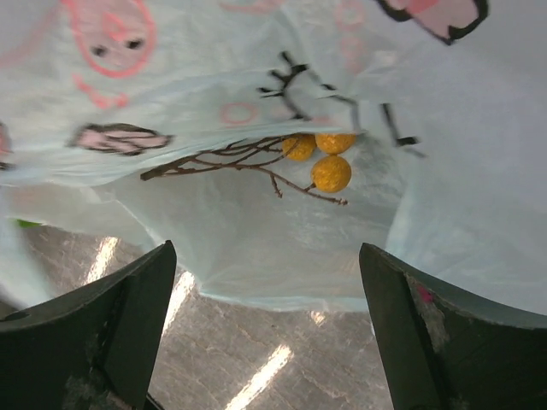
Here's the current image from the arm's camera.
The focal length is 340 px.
**How far does the camera sit from the point at (365, 252)?
a. 142 mm
b. 73 mm
c. 38 mm**
a. 142 mm

**In this picture, how far from the camera is the point at (533, 317)?
a. 71 mm
b. 43 mm
c. 118 mm**
a. 71 mm

**Depth to the point at (275, 323), please.
a. 296 mm
b. 165 mm**
a. 296 mm

**Depth reading at the point at (444, 252)?
a. 121 mm
b. 66 mm
c. 222 mm**
c. 222 mm

**What's the range from the camera to the point at (53, 319)?
a. 70 mm
b. 41 mm**
a. 70 mm

**So how far away from us is the point at (179, 377) in this picture?
a. 359 mm
b. 734 mm**
a. 359 mm

**How far is the point at (533, 317) to the point at (143, 329)?
a. 58 mm
b. 108 mm**
b. 108 mm

**camera to the point at (143, 329) distance pls
a. 221 mm
b. 157 mm
c. 111 mm
d. 311 mm**
c. 111 mm

